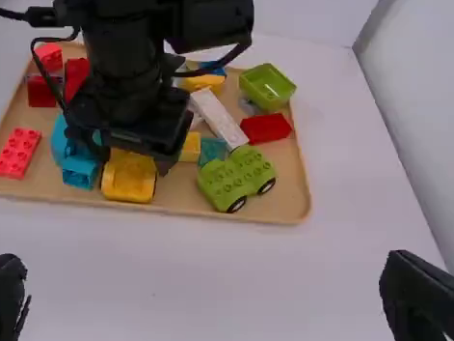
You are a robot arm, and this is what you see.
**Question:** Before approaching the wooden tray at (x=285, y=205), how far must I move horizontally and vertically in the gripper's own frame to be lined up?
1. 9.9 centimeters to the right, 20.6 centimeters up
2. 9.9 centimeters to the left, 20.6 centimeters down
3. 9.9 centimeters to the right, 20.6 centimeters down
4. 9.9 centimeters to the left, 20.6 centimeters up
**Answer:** 3.

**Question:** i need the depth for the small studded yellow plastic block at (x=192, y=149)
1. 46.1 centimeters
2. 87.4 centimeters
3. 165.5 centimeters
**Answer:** 1.

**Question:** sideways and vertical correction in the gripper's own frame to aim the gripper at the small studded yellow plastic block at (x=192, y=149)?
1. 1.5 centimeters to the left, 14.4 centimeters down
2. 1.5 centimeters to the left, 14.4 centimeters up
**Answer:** 1.

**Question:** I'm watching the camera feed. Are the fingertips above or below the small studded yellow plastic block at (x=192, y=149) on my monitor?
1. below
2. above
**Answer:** 1.

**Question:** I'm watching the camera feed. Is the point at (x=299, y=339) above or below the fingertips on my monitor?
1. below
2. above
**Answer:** 1.

